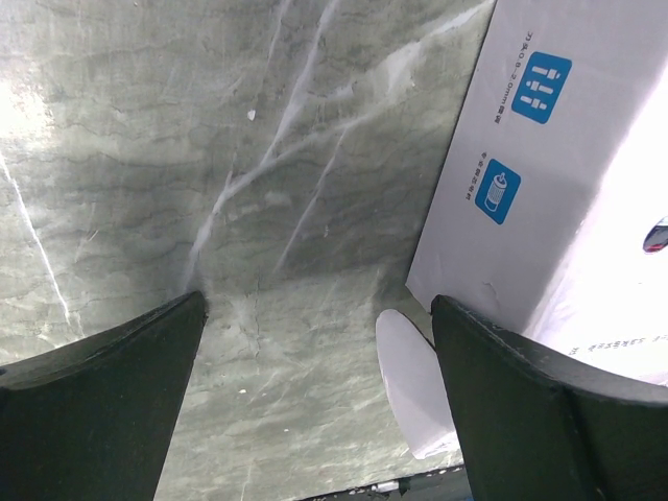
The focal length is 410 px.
(1) Please report the distance between the lens and the spot at pixel (79, 413). Tell me briefly.
Solution: Estimated at 3.1 inches.
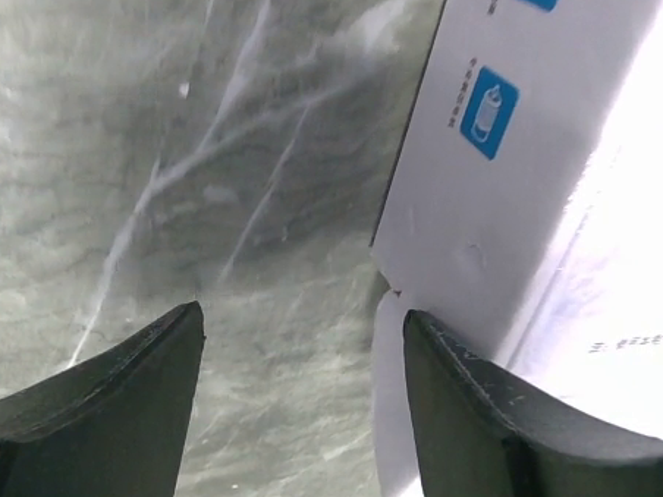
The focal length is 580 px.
(2) Please report the distance between the lens and the spot at pixel (8, 392). Tell me briefly.
Solution: Estimated at 6.4 inches.
